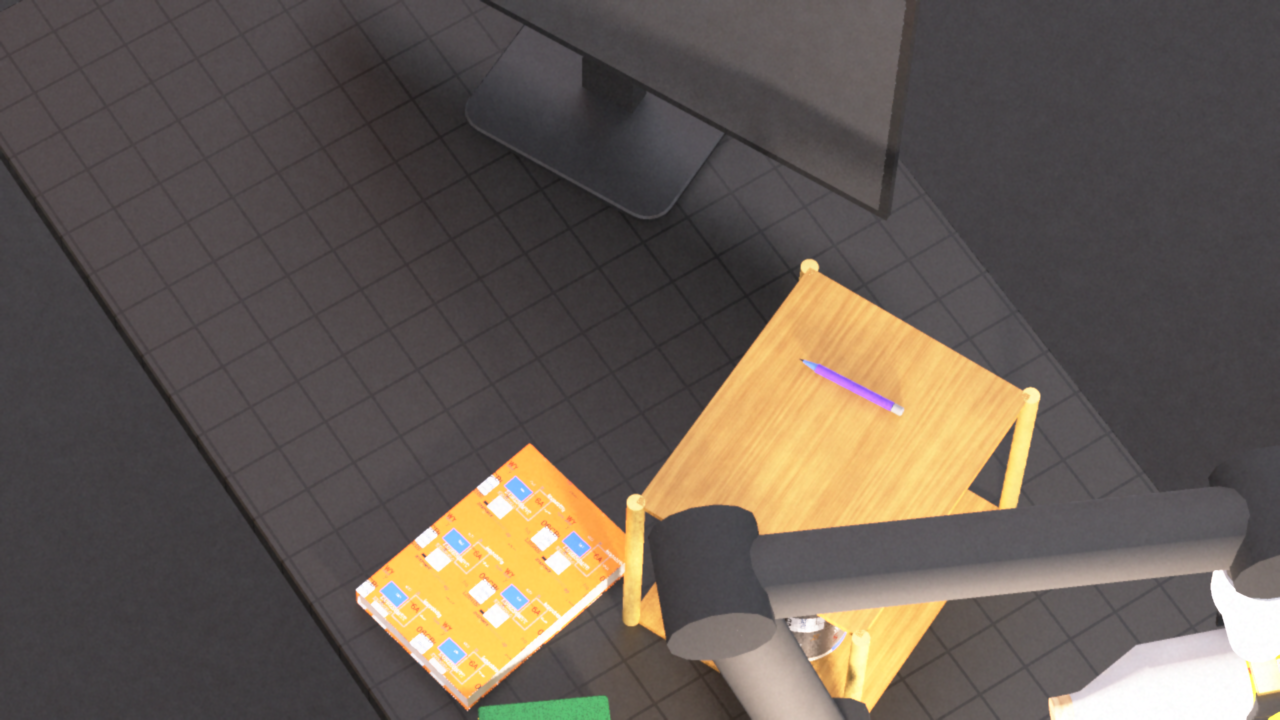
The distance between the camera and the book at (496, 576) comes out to 400 centimetres.
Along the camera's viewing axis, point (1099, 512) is 342 centimetres out.
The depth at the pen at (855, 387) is 385 centimetres.
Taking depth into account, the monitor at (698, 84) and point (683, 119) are 14 centimetres apart.
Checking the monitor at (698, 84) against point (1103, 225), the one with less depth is the monitor at (698, 84).
